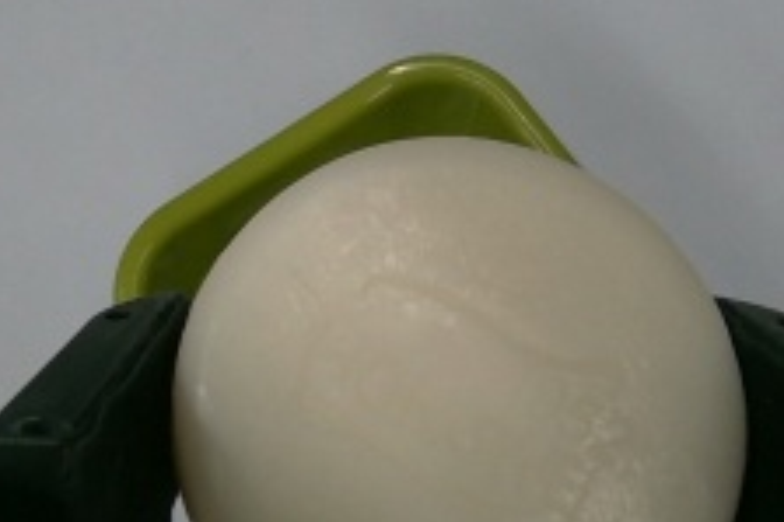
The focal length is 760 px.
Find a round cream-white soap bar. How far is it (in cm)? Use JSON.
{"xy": [463, 394], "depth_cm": 7.1}
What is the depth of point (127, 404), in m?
0.073
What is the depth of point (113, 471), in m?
0.070
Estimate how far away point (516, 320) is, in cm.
7.3
